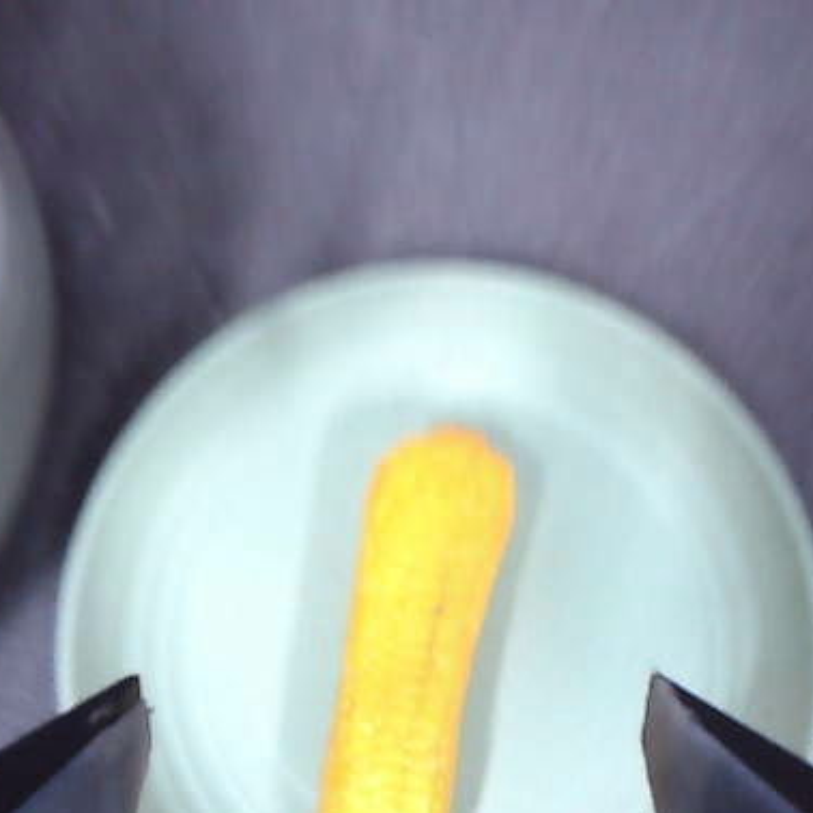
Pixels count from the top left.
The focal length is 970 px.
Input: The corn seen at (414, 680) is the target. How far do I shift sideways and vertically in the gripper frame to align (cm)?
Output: right by 0.4 centimeters, down by 5.2 centimeters
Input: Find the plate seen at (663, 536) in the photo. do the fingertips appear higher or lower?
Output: lower
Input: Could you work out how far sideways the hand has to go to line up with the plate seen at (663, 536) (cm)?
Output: right by 7.6 centimeters
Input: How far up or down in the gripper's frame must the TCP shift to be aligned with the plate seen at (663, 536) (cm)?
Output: down by 3.3 centimeters
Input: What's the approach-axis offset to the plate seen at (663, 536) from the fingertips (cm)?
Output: 13.9 centimeters
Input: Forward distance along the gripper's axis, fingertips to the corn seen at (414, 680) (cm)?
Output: 9.2 centimeters
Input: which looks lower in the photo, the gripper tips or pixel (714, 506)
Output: the gripper tips
